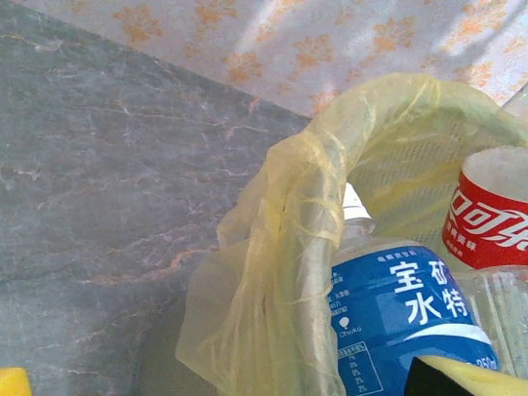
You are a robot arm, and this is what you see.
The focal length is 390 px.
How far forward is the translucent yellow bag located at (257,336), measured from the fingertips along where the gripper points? 0.028 metres
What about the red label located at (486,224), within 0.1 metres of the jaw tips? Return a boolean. false
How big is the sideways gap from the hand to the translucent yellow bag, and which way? 0.013 metres to the right
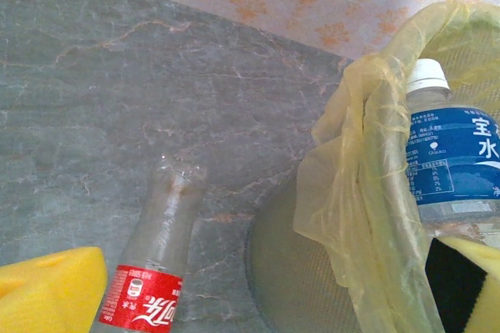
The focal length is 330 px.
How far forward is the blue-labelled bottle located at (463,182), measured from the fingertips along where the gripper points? 0.056 metres
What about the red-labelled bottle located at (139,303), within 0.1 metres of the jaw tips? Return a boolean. false
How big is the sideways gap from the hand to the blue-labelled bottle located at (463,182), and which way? 0.090 metres to the right
